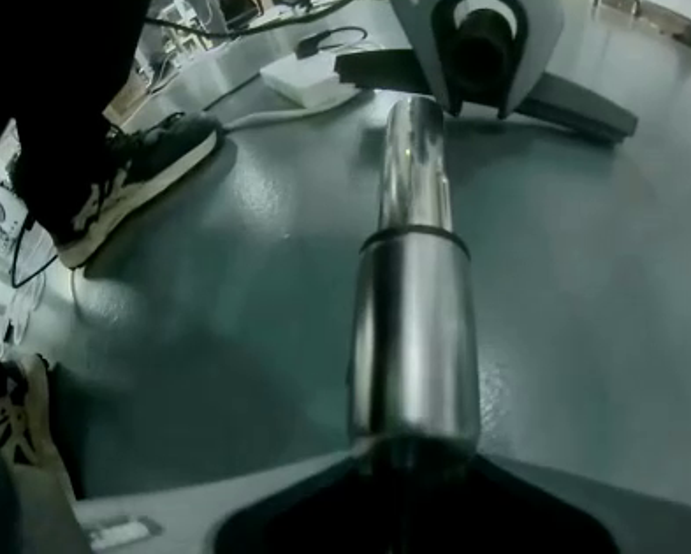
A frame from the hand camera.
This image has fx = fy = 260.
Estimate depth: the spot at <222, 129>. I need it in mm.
357 mm, roughly.
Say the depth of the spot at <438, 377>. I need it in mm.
It's roughly 77 mm from the lens.
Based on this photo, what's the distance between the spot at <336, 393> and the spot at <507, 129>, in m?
Straight line: 0.243 m.
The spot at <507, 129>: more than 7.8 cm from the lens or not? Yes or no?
Yes
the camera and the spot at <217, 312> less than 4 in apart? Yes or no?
No
